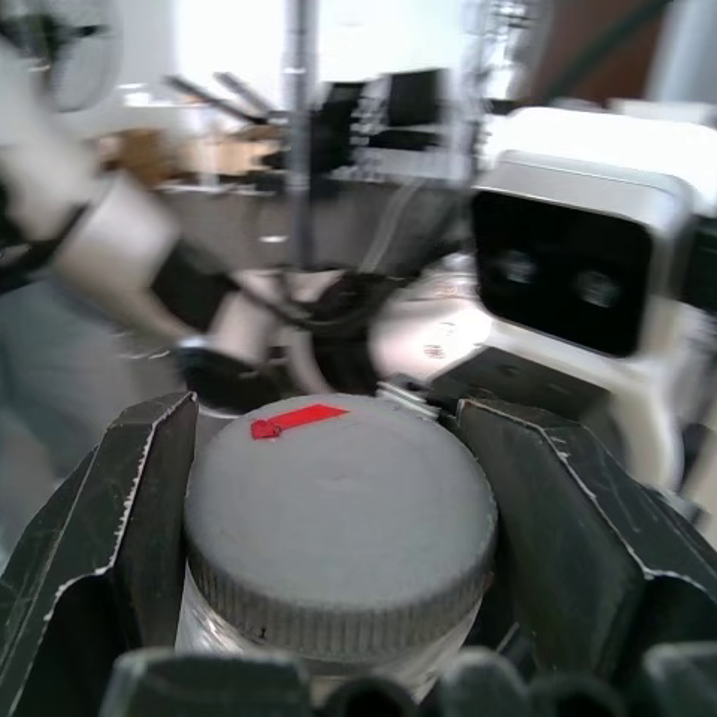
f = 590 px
Question: Tell me the width of the lid in the real world.
(A) 42 millimeters
(B) 74 millimeters
(C) 23 millimeters
(D) 13 millimeters
Answer: A

